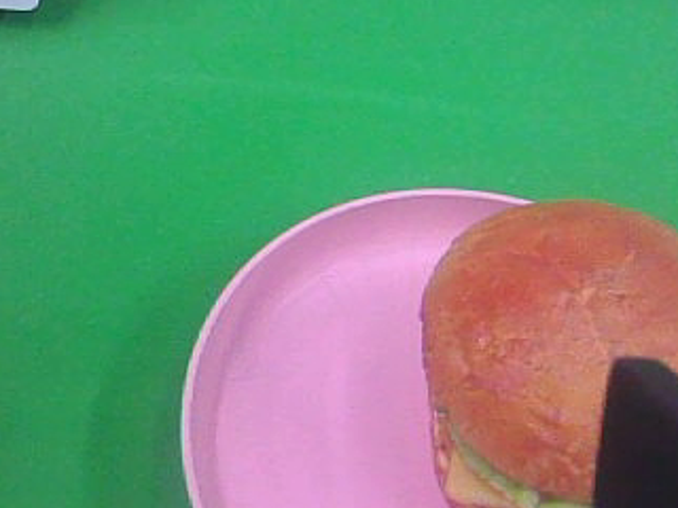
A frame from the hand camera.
1. Judging by depth only, is the burger at (583, 388) nearer to the viewer than the surface at (185, 49)? (yes/no)
yes
2. distance camera the surface at (600, 125)
20.4 inches
3. What's the distance between the surface at (600, 125) and the burger at (583, 388)?
9.3 inches
4. Find the distance between the pink plate at (304, 470) and the camera.
15.0 inches
5. Is the surface at (534, 470) nearer the camera than the surface at (187, 200) is? (yes/no)
yes
6. Could you tell me how far apart the pink plate at (304, 470) and the surface at (534, 470) really are?
3.8 inches
